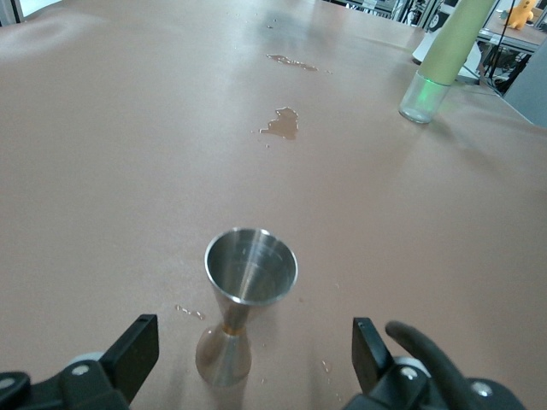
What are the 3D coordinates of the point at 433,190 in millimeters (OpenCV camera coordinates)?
(238, -28, 497)

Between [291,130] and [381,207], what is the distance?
0.197 meters

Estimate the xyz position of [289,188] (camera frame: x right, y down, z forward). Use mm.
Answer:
(17, -26, 419)

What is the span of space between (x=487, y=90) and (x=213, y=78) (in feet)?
2.828

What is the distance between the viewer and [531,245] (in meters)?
0.448

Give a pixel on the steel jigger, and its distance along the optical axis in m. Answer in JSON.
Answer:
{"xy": [244, 303], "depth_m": 0.157}

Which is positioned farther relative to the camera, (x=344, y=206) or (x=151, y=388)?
(x=344, y=206)

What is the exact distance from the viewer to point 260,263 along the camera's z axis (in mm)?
192

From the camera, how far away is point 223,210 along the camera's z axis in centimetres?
36.3

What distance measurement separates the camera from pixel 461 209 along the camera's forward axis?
1.562 feet

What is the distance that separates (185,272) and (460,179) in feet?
1.539

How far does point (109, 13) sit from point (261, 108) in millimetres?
481

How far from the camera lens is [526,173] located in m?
0.618

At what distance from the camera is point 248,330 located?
0.876 ft

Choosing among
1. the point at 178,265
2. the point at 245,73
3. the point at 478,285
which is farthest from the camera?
the point at 245,73

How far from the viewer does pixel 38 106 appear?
42.4 centimetres

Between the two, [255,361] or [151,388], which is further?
[255,361]

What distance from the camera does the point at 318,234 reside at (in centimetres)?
37.0
